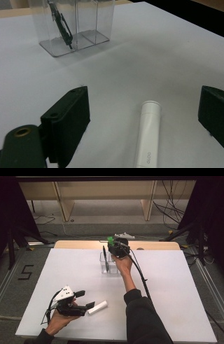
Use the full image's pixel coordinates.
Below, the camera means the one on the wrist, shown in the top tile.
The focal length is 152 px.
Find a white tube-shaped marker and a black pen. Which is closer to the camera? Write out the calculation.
White tube-shaped marker: at (148, 135), depth ≈ 15.5 cm
Black pen: at (61, 24), depth ≈ 22.2 cm
Depths: 15.5 < 22.2
Closer: white tube-shaped marker
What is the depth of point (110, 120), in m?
0.18
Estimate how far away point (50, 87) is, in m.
0.20
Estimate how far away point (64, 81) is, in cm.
21.6
